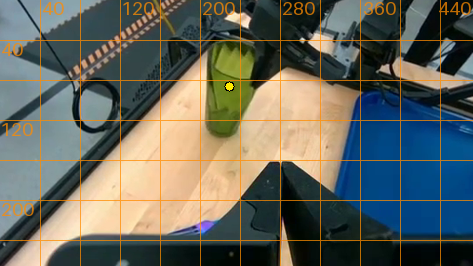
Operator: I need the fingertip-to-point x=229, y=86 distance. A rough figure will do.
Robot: approximately 32 cm
